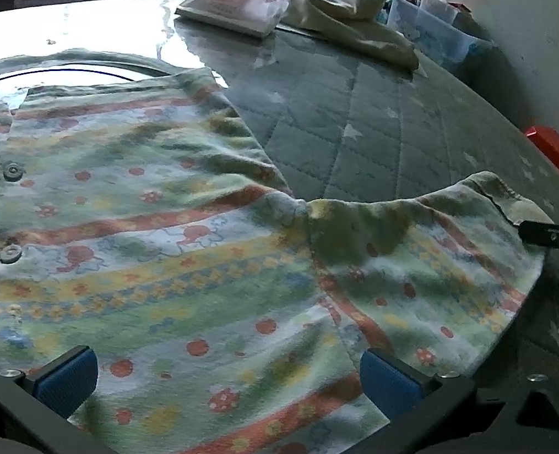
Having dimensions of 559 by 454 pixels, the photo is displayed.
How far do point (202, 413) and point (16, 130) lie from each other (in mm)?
231

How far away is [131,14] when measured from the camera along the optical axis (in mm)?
453

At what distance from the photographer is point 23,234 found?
0.183 m

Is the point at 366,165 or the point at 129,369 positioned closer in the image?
the point at 129,369

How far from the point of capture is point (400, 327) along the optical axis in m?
0.206

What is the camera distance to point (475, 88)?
1.623 meters

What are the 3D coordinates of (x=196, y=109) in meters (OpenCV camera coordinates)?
(-0.064, -0.094, 0.312)

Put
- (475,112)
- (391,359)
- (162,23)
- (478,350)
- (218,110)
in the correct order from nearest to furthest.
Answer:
(391,359) < (478,350) < (218,110) < (162,23) < (475,112)

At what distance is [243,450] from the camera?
0.142 m

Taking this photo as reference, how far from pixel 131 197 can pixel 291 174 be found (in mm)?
110

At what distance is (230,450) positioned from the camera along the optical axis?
14.0cm

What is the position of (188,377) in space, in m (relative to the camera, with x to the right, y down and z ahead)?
(-0.037, 0.062, 0.158)

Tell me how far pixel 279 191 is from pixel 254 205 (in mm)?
18

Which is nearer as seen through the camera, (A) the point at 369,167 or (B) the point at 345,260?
(B) the point at 345,260

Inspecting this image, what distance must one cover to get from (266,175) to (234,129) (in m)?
0.056

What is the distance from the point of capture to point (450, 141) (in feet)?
1.333

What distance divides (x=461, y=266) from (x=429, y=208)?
0.053 metres

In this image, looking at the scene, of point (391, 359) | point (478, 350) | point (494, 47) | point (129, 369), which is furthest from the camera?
point (494, 47)

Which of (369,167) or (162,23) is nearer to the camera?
(369,167)

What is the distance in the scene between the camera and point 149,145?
26.9 cm

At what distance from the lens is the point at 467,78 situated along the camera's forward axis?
1.534 m

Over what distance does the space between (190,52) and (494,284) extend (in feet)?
1.166

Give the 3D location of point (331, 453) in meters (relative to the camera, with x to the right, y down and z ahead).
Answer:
(0.024, 0.092, 0.149)
